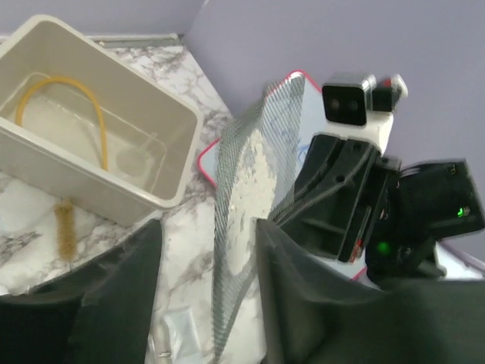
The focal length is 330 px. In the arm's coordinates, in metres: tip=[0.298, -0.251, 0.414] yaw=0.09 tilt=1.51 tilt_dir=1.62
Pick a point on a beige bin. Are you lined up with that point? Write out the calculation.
Beige bin: at (45, 152)
Where the gripper would land if lowered straight down: (31, 351)
Gap right in the image ≈ -0.069 m (measured parallel to the ground, though from here the point appears right of the landing spot)
Gap up in the image ≈ 0.189 m
Image right, in the arm's axes = (cos(yaw), sin(yaw)) = (cos(0.09), sin(0.09)) = (0.996, 0.090)
Image up, in the arm's axes = (-sin(yaw), cos(yaw)) = (-0.090, 0.996)
Move = gap right * image right + gap up * image up = -0.069 * (0.996, 0.090) + 0.189 * (-0.090, 0.996) = (-0.086, 0.182) m
Goal = tip + move = (0.298, -0.251) + (-0.086, 0.182) = (0.212, -0.069) m
Length of the move = sqrt((-0.086)^2 + 0.182^2) = 0.201 m
Lined up (within 0.02 m)? 0.201 >= 0.02, so no
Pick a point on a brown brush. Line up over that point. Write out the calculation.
Brown brush: at (64, 208)
Where the gripper would land if lowered straight down: (31, 351)
Gap right in the image ≈ -0.016 m (measured parallel to the ground, though from here the point appears right of the landing spot)
Gap up in the image ≈ 0.197 m
Image right, in the arm's axes = (cos(yaw), sin(yaw)) = (cos(0.09), sin(0.09)) = (0.996, 0.090)
Image up, in the arm's axes = (-sin(yaw), cos(yaw)) = (-0.090, 0.996)
Move = gap right * image right + gap up * image up = -0.016 * (0.996, 0.090) + 0.197 * (-0.090, 0.996) = (-0.034, 0.195) m
Goal = tip + move = (0.298, -0.251) + (-0.034, 0.195) = (0.264, -0.056) m
Length of the move = sqrt((-0.034)^2 + 0.195^2) = 0.198 m
Lined up to begin with (within 0.02 m)? 0.198 >= 0.02, so no
